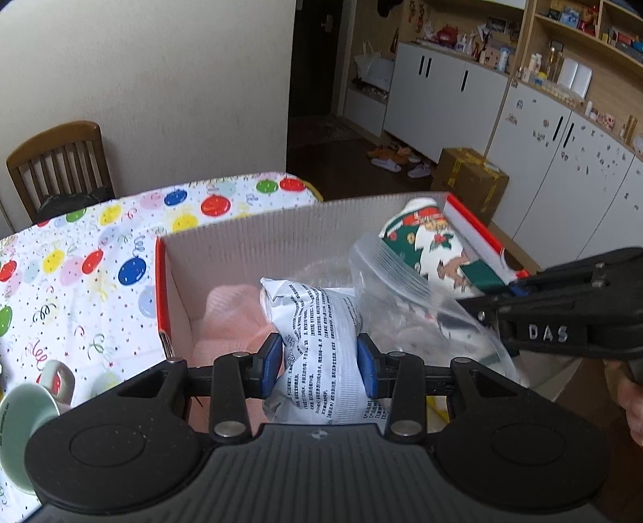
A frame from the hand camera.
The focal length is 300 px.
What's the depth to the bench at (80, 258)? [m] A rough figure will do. ~0.31 m.
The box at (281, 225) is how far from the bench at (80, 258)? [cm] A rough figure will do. ~30 cm.
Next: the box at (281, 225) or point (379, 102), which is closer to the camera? The box at (281, 225).
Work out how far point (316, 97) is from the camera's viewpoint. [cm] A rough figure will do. ~259 cm.
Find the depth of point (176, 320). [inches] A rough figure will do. ~7 in.
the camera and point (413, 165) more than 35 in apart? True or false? True.
